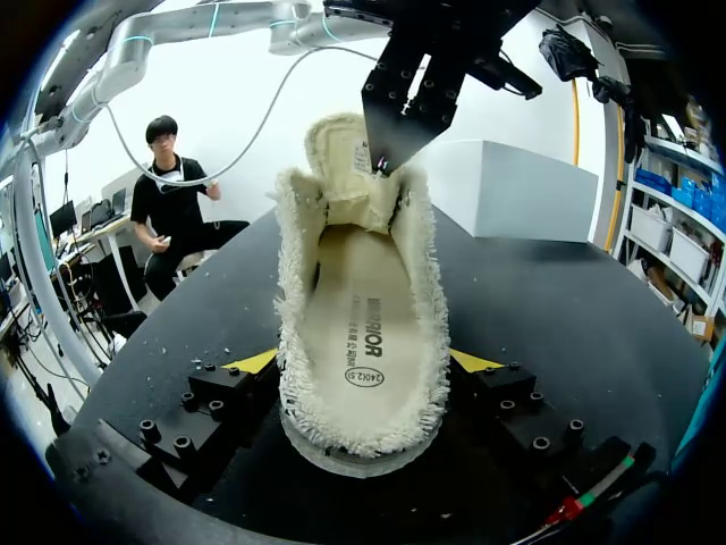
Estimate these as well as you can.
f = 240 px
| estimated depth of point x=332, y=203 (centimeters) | 18 |
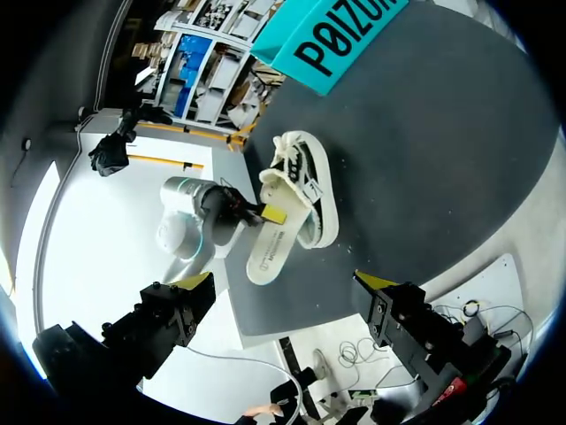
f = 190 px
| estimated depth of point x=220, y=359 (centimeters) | 113 |
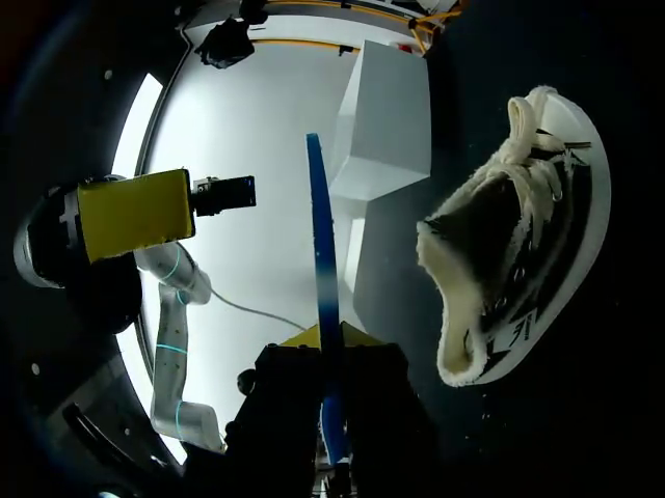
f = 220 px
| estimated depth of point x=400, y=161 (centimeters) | 32 |
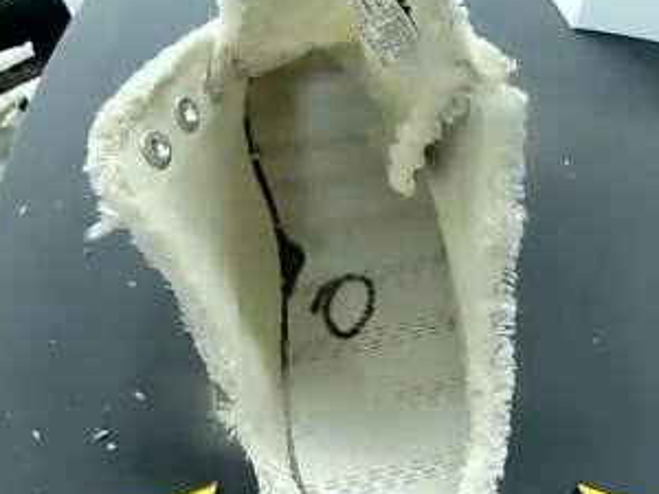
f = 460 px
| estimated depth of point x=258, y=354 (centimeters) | 13 |
